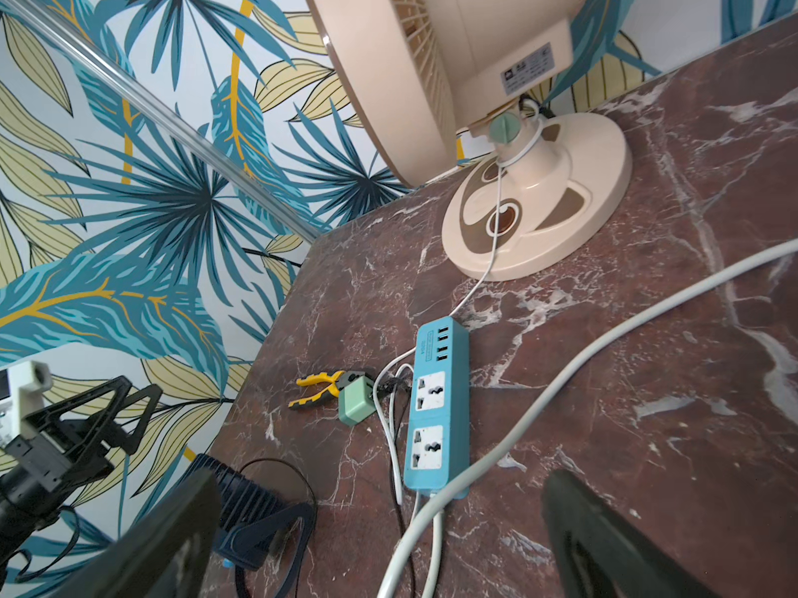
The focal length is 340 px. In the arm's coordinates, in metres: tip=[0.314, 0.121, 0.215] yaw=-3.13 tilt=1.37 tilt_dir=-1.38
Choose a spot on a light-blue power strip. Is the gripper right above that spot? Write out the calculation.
Light-blue power strip: pixel (440, 409)
Going straight down, the gripper lands at: (617, 596)
Error right in the picture ≈ -0.081 m
Error up in the picture ≈ 0.130 m
Picture right, in the arm's axes = (cos(yaw), sin(yaw)) = (cos(-3.13), sin(-3.13)) = (-1.000, -0.012)
Picture up, in the arm's axes = (-sin(yaw), cos(yaw)) = (0.012, -1.000)
Move = error right × picture right + error up × picture up = -0.081 × (-1.000, -0.012) + 0.130 × (0.012, -1.000) = (0.083, -0.129) m
Target = tip + move = (0.314, 0.121) + (0.083, -0.129) = (0.397, -0.008) m
Length of the move = √(0.083² + (-0.129)²) = 0.153 m
Lined up (within 0.02 m)? 0.153 ≥ 0.02, so no
